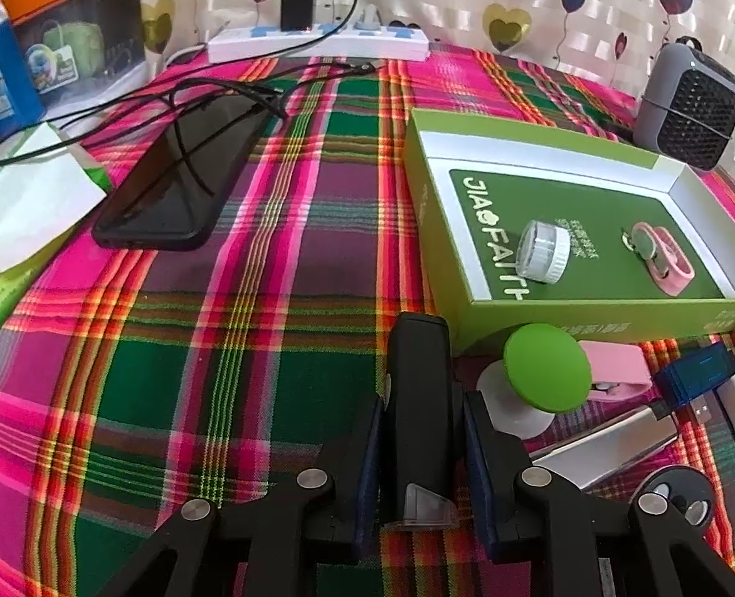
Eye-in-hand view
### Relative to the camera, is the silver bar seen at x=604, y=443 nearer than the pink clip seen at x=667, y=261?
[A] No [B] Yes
B

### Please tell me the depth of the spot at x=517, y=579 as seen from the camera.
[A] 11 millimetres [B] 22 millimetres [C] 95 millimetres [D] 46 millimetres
C

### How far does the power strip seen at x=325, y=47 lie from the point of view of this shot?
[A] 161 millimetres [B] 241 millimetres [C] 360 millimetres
C

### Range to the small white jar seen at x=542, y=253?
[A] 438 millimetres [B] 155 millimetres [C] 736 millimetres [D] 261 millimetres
B

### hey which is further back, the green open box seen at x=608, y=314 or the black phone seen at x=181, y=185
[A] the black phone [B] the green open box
A

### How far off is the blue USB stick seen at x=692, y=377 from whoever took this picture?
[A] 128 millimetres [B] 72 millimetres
A

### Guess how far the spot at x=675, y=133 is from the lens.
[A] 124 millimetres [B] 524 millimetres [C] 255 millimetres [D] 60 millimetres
C

